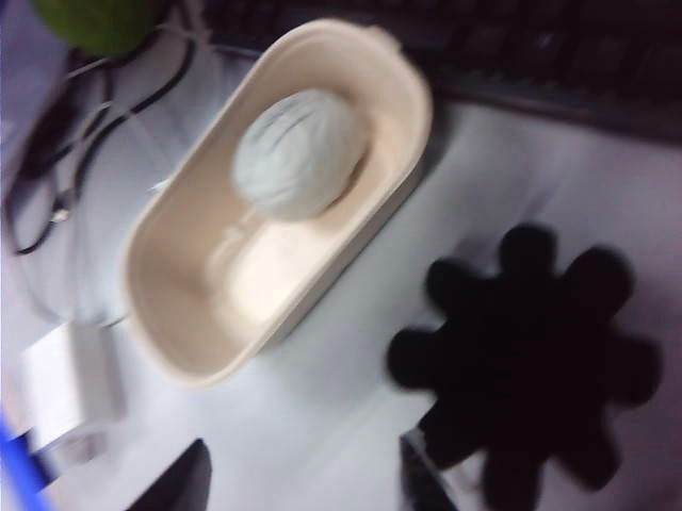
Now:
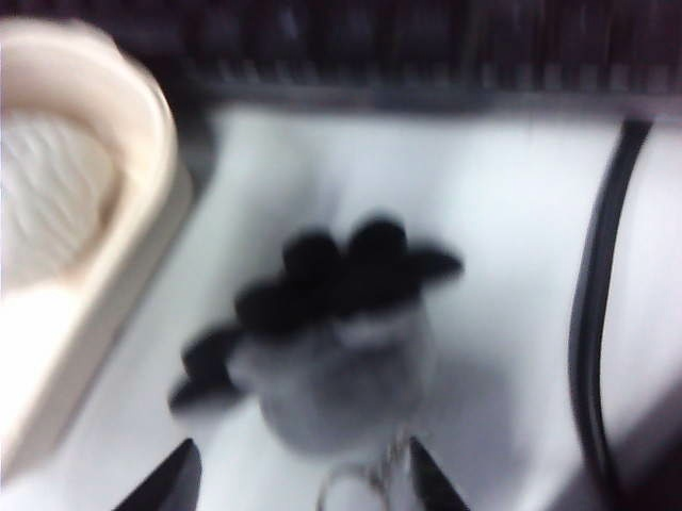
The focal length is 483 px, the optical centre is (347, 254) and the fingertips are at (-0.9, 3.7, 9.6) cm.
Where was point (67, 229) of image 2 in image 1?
[330, 185]
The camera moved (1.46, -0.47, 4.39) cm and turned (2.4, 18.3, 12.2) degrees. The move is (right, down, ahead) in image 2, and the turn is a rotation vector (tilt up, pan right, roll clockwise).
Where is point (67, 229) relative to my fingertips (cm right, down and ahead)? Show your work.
In image 1: (330, 185)
Lens distortion: small
Corrected for the turn = (330, 185) rotated by (-2.4, -18.3, -12.2) degrees = (156, 224)
Disparity in x = 156 - 67 = 89 px
Pixels from centre = 156 - 347 = -191 px
Depth = (focal length * move right - pixels from centre * move ahead) / disparity = (483 * 1.46 - (-191) * 4.39) / 89 = (705.18 - (-838.49)) / 89 = 1543.67 / 89 = 17.3 cm
Right of the camera = (x - centre x) * depth / focal length = (67 - 347) * 17.3 / 483 = -10.0 cm
Down from the camera = (y - centre y) * depth / focal length = (229 - 254) * 17.3 / 483 = -0.9 cm
Offset = (right, down, depth) - fingertips = (-10.0, -0.9, 17.3) - (-0.9, 3.7, 9.6) = (-9.1, -4.6, 7.7) cm
Is that point where the fingertips would close? no
